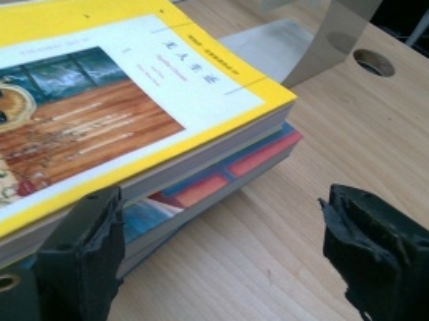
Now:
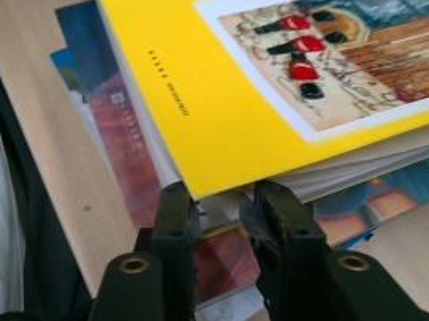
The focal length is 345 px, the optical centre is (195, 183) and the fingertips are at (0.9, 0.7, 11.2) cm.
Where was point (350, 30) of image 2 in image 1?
[14, 109]
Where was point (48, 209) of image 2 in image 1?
out of view
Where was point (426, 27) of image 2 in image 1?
[96, 98]
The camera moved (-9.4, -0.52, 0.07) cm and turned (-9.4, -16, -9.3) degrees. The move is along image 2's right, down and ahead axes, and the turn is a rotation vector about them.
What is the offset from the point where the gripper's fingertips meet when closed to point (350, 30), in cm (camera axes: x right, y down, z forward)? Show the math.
In image 1: (14, 109)
Lens distortion: small
Corrected for the turn = (14, 109) rotated by (9.4, 16, 9.3) degrees = (135, 37)
Disparity in x = 135 − 350 = -215 px
Pixels from centre = 135 − 195 = -60 px
Depth = (focal length × move right − pixels from centre × move ahead) / disparity = (345 × (-9.4) − (-60) × 0.07) / (-215) = (-3243 − (-4.2)) / (-215) = -3238.8 / (-215) = 15.1 cm
Right of the camera = (x − centre x) × depth / focal length = (350 − 195) × 15.1 / 345 = 6.8 cm
Down from the camera = (y − centre y) × depth / focal length = (30 − 183) × 15.1 / 345 = -6.7 cm
From the fingertips = (right, down, depth) − fingertips = (6.8, -6.7, 15.1) − (0.9, 0.7, 11.2) = (5.9, -7.4, 3.9) cm
Would closing now pinch that exact spot? no
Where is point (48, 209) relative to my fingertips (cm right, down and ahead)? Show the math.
In image 1: out of view, so can't triangulate
Depth by eye ≈ 24.5 cm
Right of the camera = (x − centre x) × depth / focal length = (48 − 195) × 24.5 / 345 = -10.4 cm
Down from the camera = (y − centre y) × depth / focal length = (209 − 183) × 24.5 / 345 = 1.8 cm
From the fingertips = (right, down, depth) − fingertips = (-10.4, 1.8, 24.5) − (0.9, 0.7, 11.2) = (-11.3, 1.1, 13.3) cm
Would closing now pinch that exact spot? no
